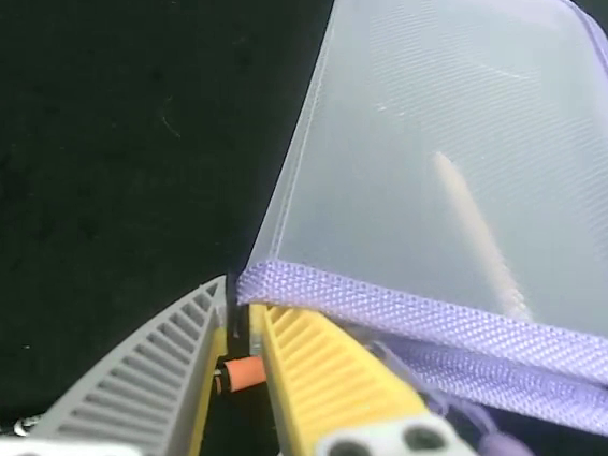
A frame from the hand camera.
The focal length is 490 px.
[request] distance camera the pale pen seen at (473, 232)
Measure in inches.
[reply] The camera is 8.5 in from the pale pen seen at (473, 232).
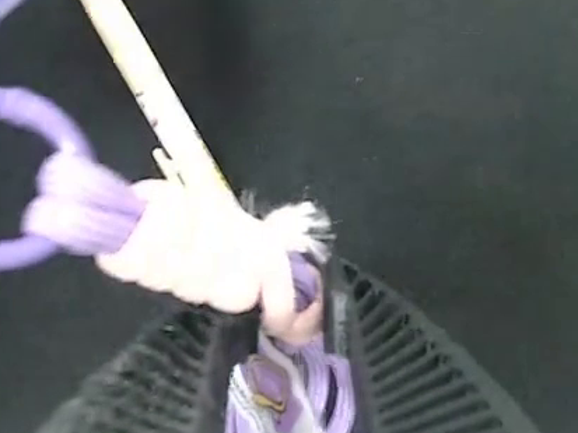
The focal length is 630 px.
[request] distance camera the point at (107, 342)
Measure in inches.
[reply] The camera is 7.6 in from the point at (107, 342).
